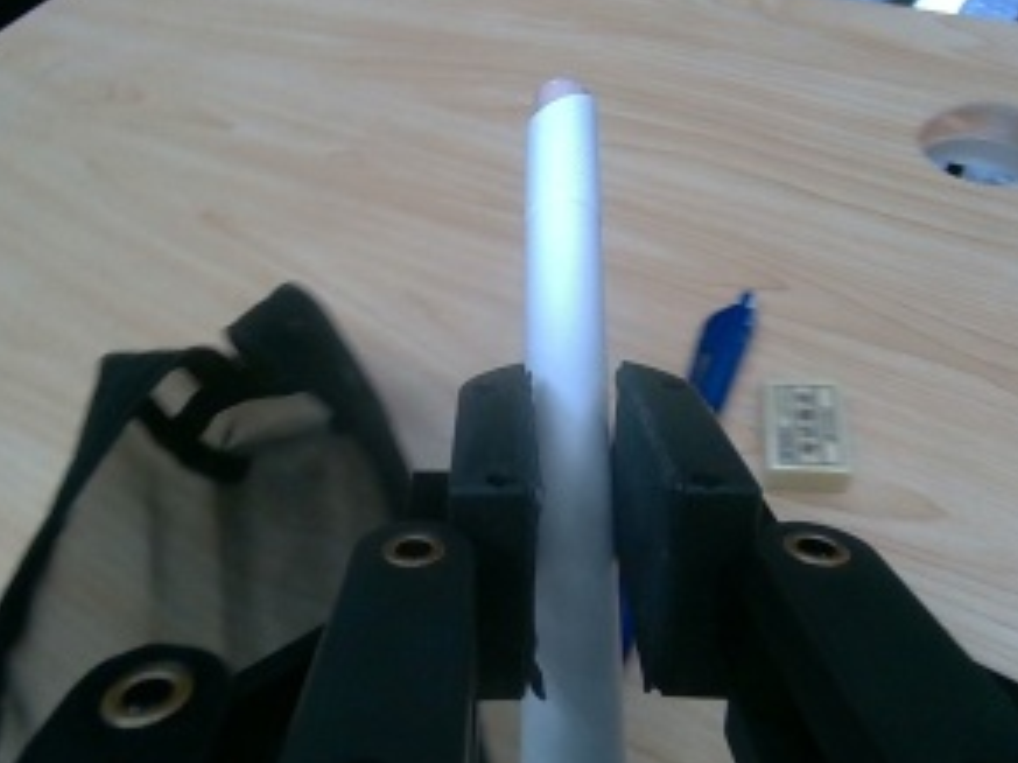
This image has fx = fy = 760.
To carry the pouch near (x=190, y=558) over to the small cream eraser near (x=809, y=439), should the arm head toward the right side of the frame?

yes

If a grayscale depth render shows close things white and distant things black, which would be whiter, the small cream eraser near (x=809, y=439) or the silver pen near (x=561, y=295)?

the silver pen

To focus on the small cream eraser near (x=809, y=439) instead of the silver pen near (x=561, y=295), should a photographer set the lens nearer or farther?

farther

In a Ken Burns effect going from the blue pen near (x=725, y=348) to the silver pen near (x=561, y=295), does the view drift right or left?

left

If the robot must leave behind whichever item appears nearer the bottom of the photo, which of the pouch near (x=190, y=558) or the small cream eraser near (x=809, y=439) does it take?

the small cream eraser

